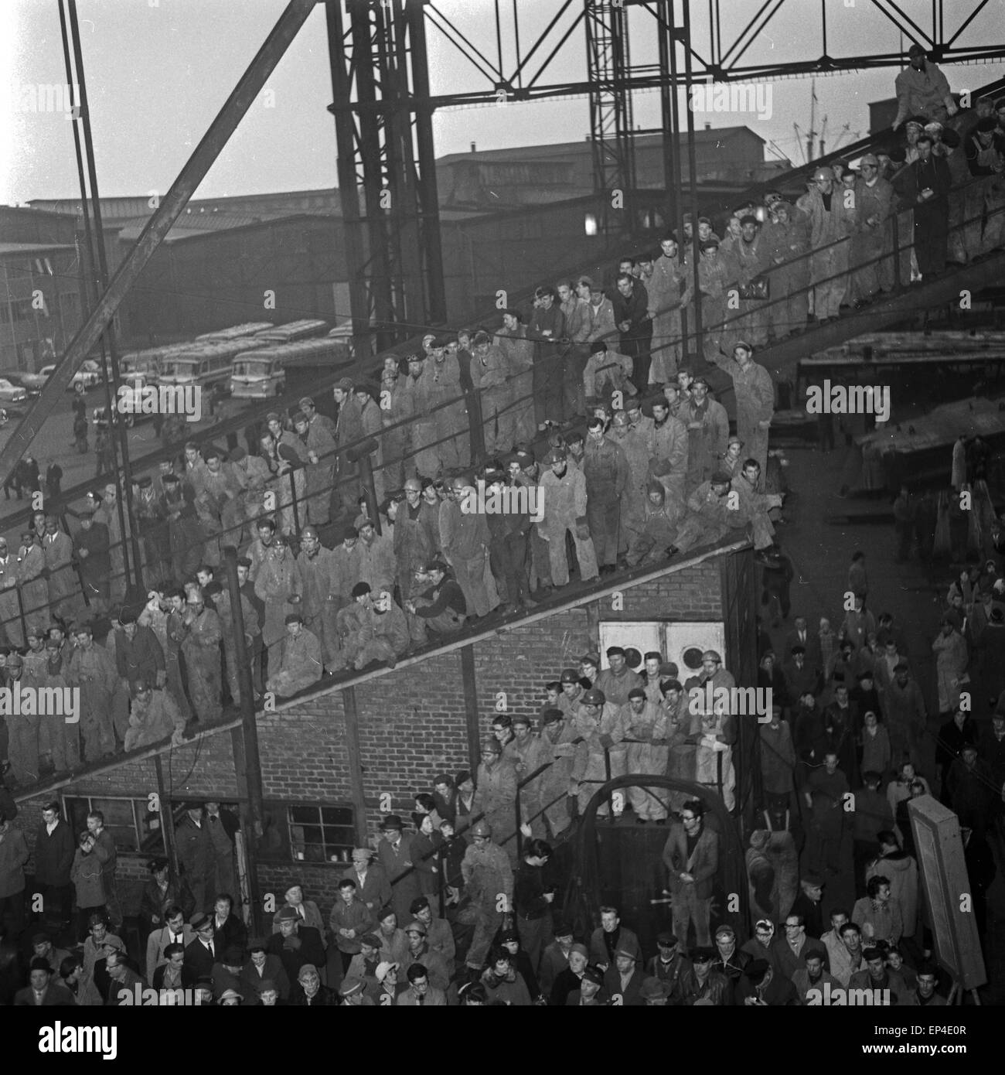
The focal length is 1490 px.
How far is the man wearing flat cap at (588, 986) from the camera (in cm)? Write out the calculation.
Endpoints: (566, 1001), (609, 1001)
Actual size ≈ 27.6 cm
Apparent size = 609 − 566 = 43 px
Distance from the camera = focal length × actual size ÷ apparent size = 1490 × 27.6 ÷ 43 = 956.4 cm
